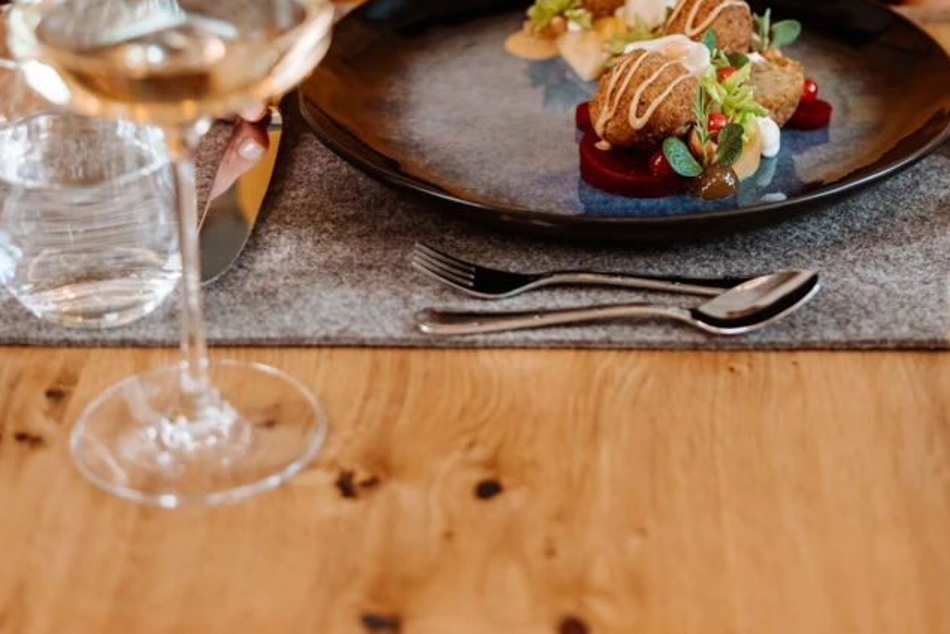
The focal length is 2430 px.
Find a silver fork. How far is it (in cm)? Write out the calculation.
Pixel: (559, 278)
Opposite edges: (414, 265), (750, 278)
Span in pixels = sqrt((750 - 414)^2 + (278 - 265)^2) = 336 px
Real span: about 12.3 cm
Depth = focal length * real span / span in pixels = 2430 * 12.3 / 336 = 89.0 cm
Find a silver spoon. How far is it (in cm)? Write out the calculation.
Pixel: (702, 317)
Opposite edges: (420, 326), (816, 292)
Span in pixels = sqrt((816 - 420)^2 + (326 - 292)^2) = 397 px
Real span: about 14.2 cm
Depth = focal length * real span / span in pixels = 2430 * 14.2 / 397 = 86.9 cm
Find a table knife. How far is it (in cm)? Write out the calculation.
Pixel: (235, 201)
Opposite edges: (203, 283), (275, 108)
Span in pixels = sqrt((275 - 203)^2 + (283 - 108)^2) = 189 px
Real span: about 7.2 cm
Depth = focal length * real span / span in pixels = 2430 * 7.2 / 189 = 92.6 cm
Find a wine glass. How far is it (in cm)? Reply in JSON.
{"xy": [171, 30], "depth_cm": 76.6}
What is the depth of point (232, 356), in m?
0.855
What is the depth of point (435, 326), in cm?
86.4
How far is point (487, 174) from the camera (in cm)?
97.9
